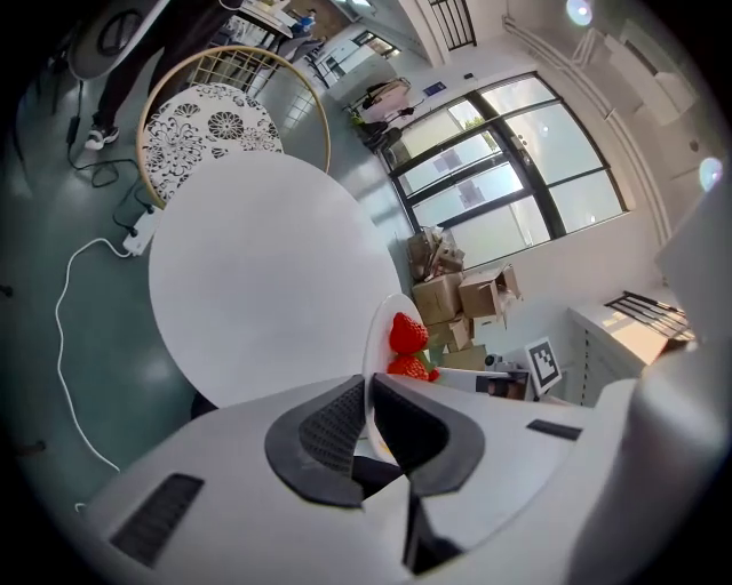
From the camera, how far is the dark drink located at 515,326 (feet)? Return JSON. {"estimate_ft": null}
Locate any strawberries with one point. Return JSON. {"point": [408, 345]}
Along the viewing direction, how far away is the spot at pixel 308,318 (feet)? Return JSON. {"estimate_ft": 0.7}
